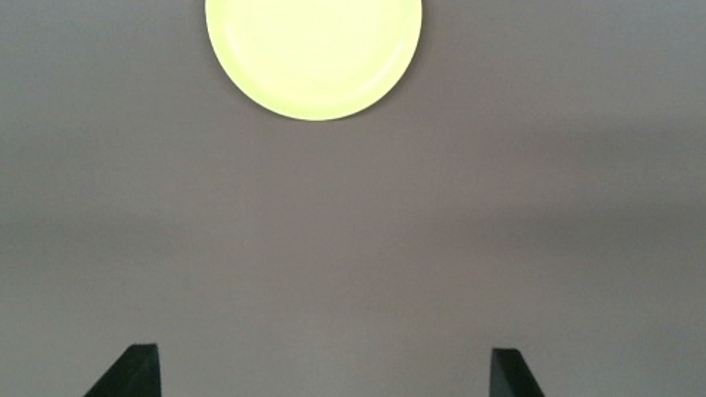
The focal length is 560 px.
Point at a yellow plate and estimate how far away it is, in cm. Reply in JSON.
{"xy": [314, 7], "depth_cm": 49.4}
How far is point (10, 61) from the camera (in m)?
0.510
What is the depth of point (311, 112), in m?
0.511
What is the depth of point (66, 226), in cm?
54.6
